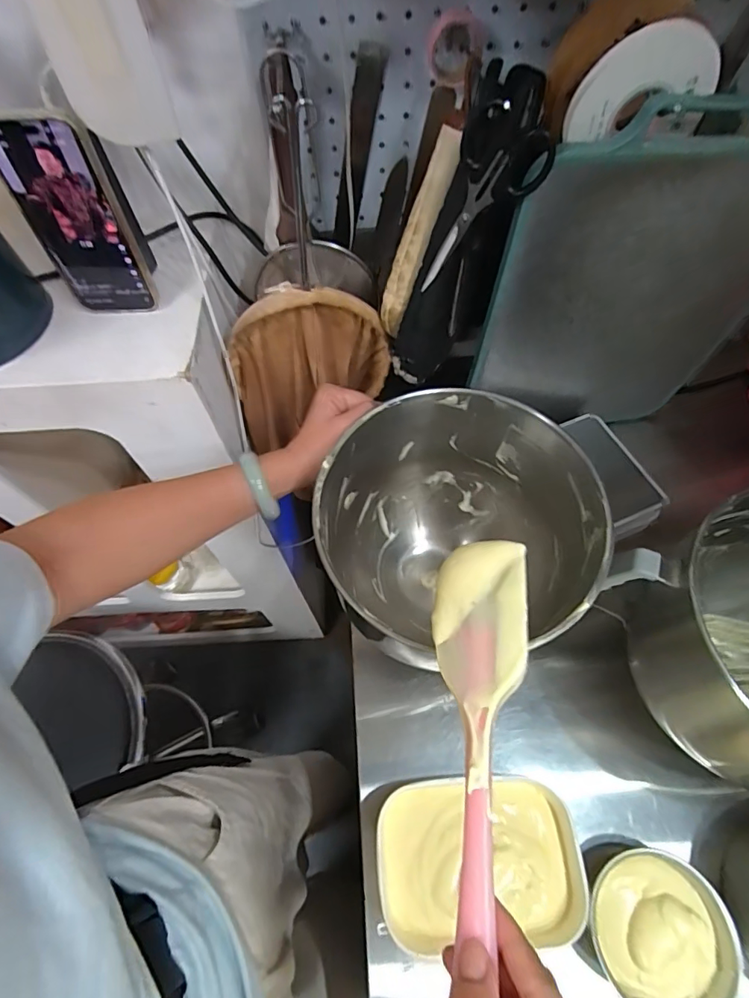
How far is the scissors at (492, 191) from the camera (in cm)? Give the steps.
Edges: (422, 282), (553, 160)
Physical size across the view: about 14.3 cm
Apparent size = sqrt((553 - 422)^2 + (282 - 160)^2) = 179 px
Focal length: about 490 px
Distance = focal length * physical size / apparent size = 490 * 14.3 / 179 = 39.1 cm
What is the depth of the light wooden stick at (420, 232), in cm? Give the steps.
Edges: (456, 128), (384, 329)
Physical size across the view: about 20.3 cm
Apparent size = sqrt((456 - 384)^2 + (329 - 128)^2) = 214 px
Distance = focal length * physical size / apparent size = 490 * 20.3 / 214 = 46.5 cm
